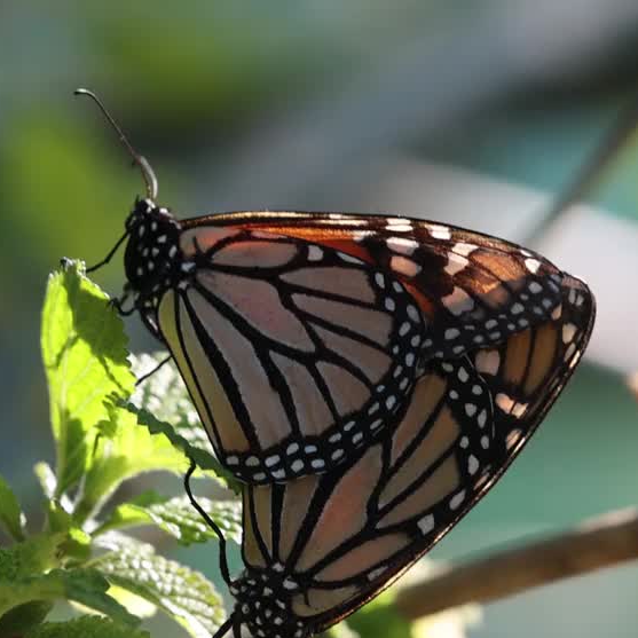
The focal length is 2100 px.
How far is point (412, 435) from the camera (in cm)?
25.3
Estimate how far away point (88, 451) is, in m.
0.228
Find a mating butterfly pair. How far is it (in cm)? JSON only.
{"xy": [347, 392], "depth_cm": 25.9}
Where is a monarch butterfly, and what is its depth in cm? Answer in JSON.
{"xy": [391, 495], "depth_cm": 25.0}
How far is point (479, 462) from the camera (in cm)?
25.0
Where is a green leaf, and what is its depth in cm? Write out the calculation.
Location: (79, 367)
Edges: (70, 487), (79, 261)
Size in pixels = √((79 - 70)² + (487 - 261)²) = 226 px
Actual size ≈ 2.4 cm
Depth = focal length · actual size / size in pixels = 2100 · 2.4 / 226 = 22.3 cm
